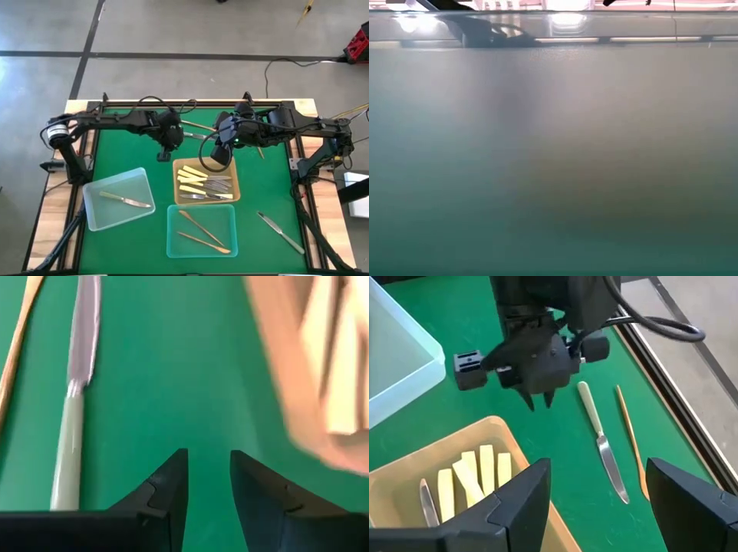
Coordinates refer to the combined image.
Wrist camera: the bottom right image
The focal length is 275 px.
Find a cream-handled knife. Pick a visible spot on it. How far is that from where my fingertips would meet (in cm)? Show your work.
Where the fingertips would meet: pixel (608, 473), depth ≈ 10.9 cm
Cream-handled knife: pixel (604, 450), depth ≈ 45.7 cm
Forward = object depth − fingertip depth = 45.7 − 10.9 = 34.8 cm
Right of the fingertips ≈ 2.6 cm
Down from the fingertips ≈ 2.1 cm
Straight-line distance = √(forward² + right² + down²) = √(34.8² + 2.6² + 2.1²) = 35.0 cm
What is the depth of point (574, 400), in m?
0.48
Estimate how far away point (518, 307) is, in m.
0.26
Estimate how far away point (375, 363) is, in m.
0.43
